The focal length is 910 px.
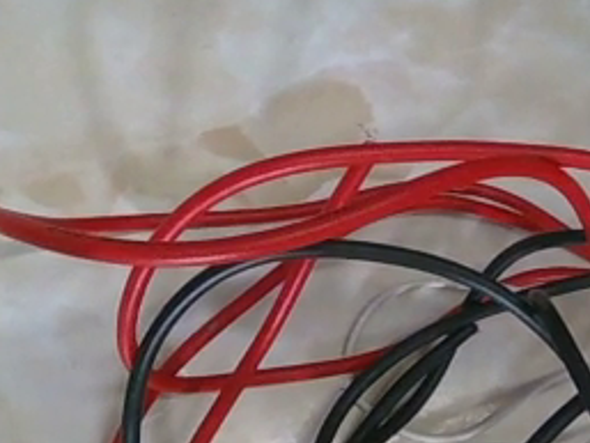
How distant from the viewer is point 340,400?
18.1cm

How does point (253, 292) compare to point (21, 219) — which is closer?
point (21, 219)

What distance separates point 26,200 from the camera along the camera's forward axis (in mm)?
180

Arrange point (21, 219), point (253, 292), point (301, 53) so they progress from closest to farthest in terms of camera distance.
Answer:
1. point (21, 219)
2. point (253, 292)
3. point (301, 53)

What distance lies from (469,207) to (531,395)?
0.044m

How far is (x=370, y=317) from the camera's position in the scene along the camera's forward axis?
0.192 meters

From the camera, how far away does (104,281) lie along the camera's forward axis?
7.08 inches

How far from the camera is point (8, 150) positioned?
0.182 m

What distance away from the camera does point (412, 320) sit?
0.639 ft

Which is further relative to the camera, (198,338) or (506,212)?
(506,212)

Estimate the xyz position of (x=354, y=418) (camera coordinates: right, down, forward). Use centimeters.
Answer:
(1.3, 4.0, 18.5)

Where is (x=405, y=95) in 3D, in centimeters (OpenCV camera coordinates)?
(2.6, -2.9, 20.9)

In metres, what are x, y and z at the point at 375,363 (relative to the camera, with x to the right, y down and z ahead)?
(0.017, 0.029, 0.185)

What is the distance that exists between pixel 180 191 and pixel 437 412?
7.1 centimetres

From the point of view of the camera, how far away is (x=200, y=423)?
0.571ft

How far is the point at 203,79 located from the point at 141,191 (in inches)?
1.14

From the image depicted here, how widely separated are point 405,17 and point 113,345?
0.335 ft

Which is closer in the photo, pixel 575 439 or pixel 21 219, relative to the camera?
pixel 21 219

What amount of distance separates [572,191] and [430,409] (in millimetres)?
57

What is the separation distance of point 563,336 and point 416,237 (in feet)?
0.148

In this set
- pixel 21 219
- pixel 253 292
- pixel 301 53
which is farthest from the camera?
pixel 301 53

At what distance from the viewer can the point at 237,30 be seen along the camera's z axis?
20.2 cm

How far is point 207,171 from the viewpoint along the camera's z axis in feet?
0.630
